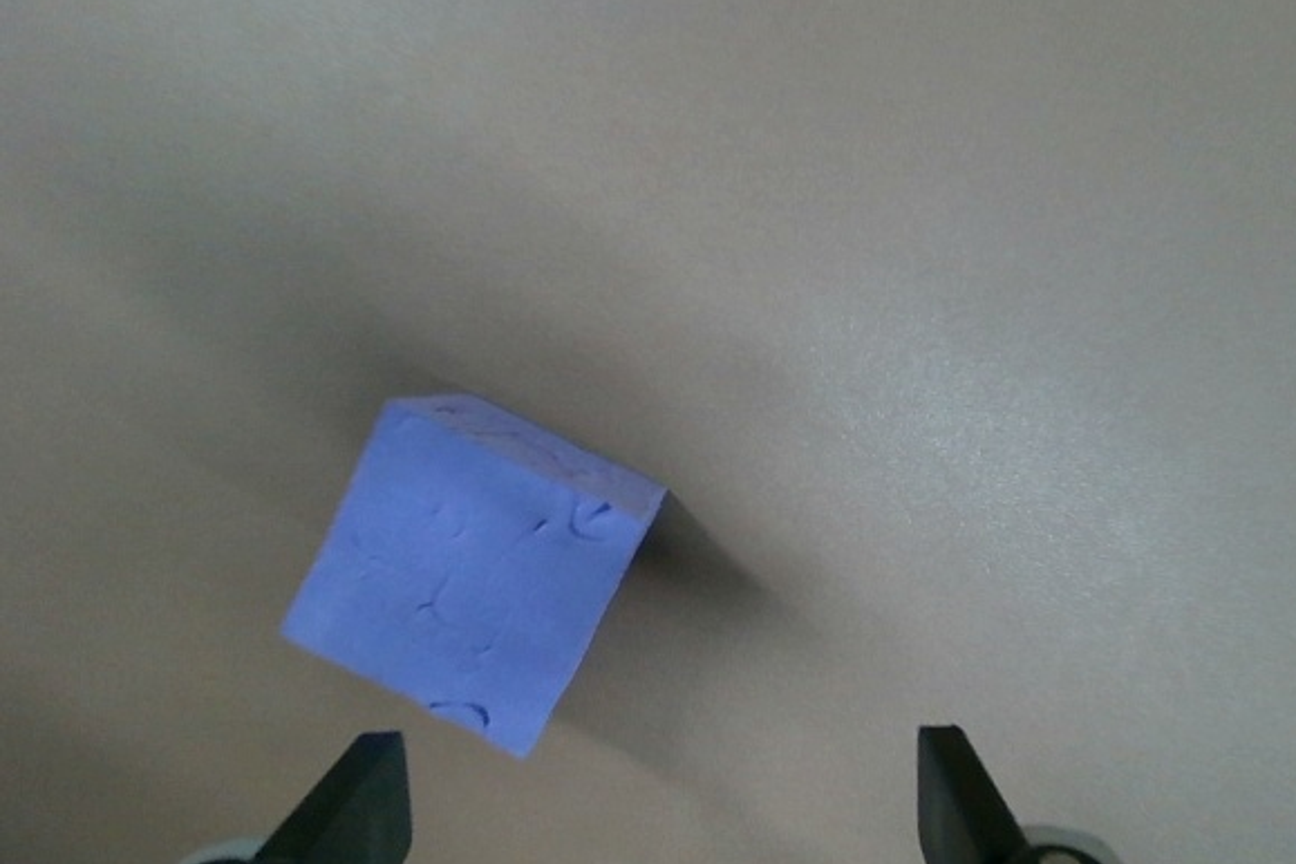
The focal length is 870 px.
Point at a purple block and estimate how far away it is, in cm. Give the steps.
Position in the image: (484, 538)
Edges: (345, 498), (597, 624)
Size in the image = √((597 − 345)² + (624 − 498)²) = 282 px
Actual size ≈ 6.1 cm
Depth = focal length × actual size / size in the image = 870 × 6.1 / 282 = 18.8 cm
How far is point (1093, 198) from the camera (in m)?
0.234
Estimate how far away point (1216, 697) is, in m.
0.242
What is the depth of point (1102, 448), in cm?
23.9
